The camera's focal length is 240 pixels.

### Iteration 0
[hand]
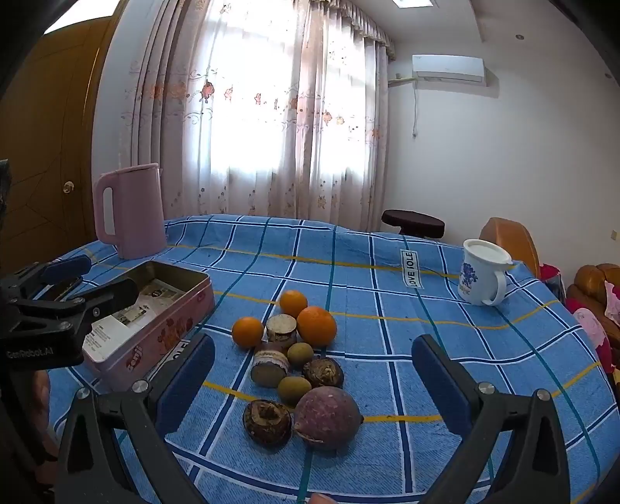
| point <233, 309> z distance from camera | 313 millimeters. |

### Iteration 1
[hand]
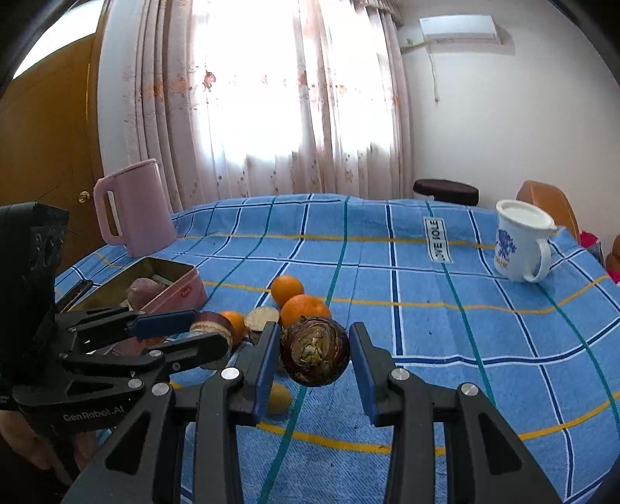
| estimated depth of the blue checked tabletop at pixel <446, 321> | 208 millimeters. |

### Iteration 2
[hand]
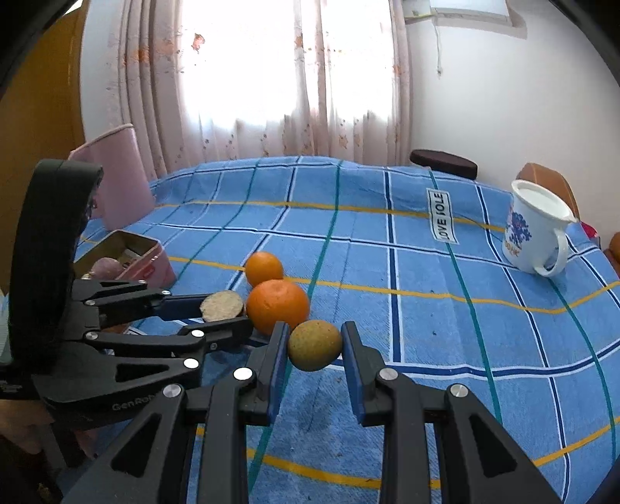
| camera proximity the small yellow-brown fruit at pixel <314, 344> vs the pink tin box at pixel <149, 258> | The small yellow-brown fruit. |
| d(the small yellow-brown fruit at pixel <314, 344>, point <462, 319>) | 143 millimeters. |
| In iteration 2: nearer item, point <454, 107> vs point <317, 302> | Point <317, 302>. |
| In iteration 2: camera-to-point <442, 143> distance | 1849 millimeters. |
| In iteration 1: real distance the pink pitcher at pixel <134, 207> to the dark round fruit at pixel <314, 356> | 532 millimeters. |
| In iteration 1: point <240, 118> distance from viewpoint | 1043 millimeters. |
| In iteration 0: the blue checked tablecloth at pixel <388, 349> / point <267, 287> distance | 208 millimeters. |
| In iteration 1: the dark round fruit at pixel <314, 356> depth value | 107 millimeters. |
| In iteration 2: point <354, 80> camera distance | 1347 millimeters. |
